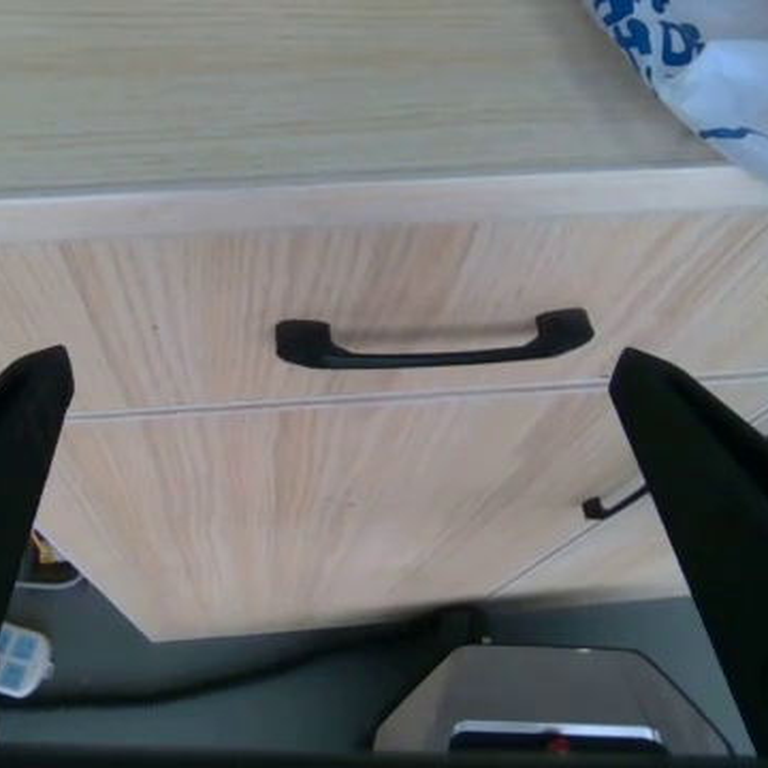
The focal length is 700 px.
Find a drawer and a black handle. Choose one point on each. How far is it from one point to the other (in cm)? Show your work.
Drawer: at (280, 519), depth: about 47.0 cm
Black handle: at (308, 348), depth: about 25.5 cm
Offset across the image: about 10.3 cm
Depth offset = 47.0 - 25.5 = 21.5 cm
Total distance = sqrt(offset across the image^2 + depth offset^2) = sqrt(10.3^2 + 21.5^2) = 23.8 cm
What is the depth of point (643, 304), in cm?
26.6
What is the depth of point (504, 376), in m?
0.312
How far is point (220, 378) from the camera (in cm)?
29.1
